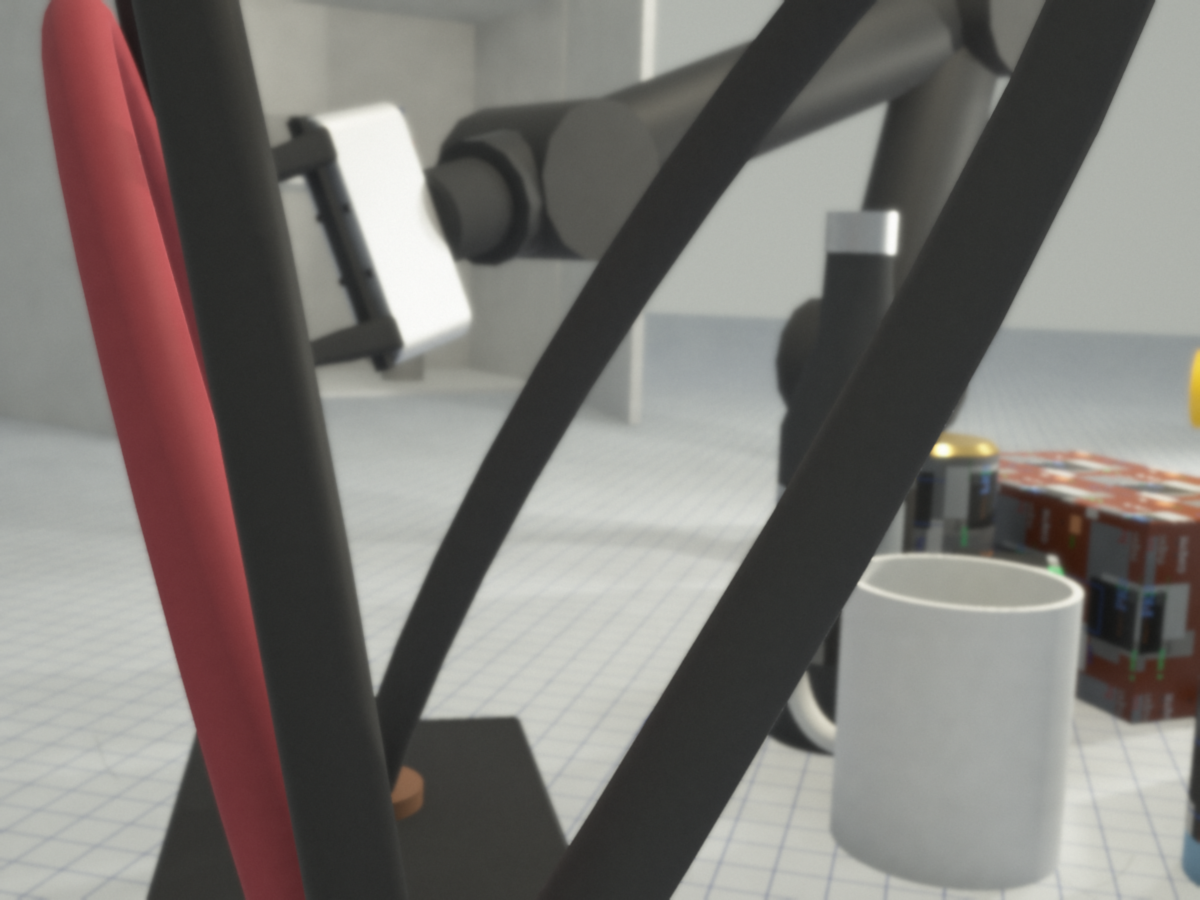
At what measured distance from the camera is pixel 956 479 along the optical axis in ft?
2.15

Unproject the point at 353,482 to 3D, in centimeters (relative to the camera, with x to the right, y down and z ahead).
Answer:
(-22.3, 2.9, 120.2)

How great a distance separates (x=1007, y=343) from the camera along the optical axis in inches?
151.64

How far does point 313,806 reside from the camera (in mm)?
119

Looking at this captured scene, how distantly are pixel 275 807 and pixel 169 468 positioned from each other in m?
0.04

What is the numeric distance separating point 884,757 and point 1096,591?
0.770 ft

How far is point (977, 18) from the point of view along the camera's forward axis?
92.2 centimetres

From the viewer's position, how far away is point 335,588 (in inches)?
4.57

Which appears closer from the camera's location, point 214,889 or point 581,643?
point 214,889

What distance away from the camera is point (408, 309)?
68.6 centimetres

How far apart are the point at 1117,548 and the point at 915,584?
16.4 cm

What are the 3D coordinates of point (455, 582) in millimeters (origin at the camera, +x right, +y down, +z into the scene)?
(-31, 29, 288)

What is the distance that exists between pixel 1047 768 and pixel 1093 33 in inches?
13.85

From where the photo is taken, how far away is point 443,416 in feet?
5.61

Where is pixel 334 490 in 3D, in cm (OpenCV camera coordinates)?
(-2.3, 0.4, 11.7)

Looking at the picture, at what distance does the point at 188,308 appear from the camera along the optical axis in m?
0.32

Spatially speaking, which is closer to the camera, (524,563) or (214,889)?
(214,889)

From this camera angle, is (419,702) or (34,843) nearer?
(419,702)

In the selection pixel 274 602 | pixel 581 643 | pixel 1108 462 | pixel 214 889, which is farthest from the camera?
pixel 1108 462

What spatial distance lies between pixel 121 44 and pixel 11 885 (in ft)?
0.98

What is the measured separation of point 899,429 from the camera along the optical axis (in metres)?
0.14

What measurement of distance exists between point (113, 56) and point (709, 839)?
0.37 meters

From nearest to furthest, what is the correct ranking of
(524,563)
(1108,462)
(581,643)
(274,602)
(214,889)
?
(274,602) < (214,889) < (581,643) < (1108,462) < (524,563)
